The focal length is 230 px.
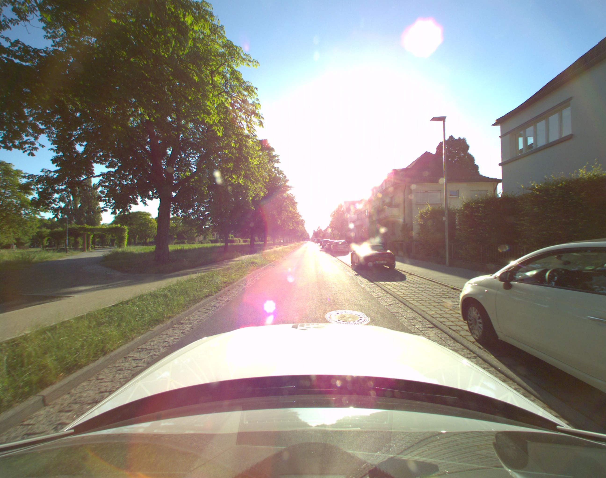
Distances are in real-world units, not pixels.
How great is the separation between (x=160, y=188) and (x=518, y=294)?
14667 millimetres

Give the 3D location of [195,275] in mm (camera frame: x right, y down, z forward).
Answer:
(-5019, 1689, 10200)

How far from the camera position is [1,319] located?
4.60m

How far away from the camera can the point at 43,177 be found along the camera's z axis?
37.3ft

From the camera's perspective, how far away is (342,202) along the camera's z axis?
57.7 metres

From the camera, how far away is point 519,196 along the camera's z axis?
8.44 m

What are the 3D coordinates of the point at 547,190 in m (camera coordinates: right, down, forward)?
(6.89, -1.34, 6.51)

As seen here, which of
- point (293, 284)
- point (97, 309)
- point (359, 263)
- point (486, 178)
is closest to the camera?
point (97, 309)

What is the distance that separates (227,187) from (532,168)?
1568cm

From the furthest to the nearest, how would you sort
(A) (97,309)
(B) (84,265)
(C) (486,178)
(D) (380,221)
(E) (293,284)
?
(D) (380,221) → (C) (486,178) → (B) (84,265) → (E) (293,284) → (A) (97,309)

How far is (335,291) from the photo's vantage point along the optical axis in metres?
6.66

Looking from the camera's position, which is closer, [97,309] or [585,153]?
[97,309]

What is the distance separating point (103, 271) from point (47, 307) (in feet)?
20.0

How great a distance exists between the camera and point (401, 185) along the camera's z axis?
24.1 metres

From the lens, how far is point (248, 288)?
7.82 metres

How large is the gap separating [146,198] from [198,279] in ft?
28.9

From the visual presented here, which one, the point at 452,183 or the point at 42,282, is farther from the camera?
the point at 452,183

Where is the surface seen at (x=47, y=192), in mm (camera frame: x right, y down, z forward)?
(-13115, -2250, 11436)

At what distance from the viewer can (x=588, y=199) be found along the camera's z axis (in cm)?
568

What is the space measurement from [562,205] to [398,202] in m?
19.0

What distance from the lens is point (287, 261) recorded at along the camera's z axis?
17228 mm

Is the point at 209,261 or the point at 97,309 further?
the point at 209,261

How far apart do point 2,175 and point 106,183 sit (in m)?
25.1
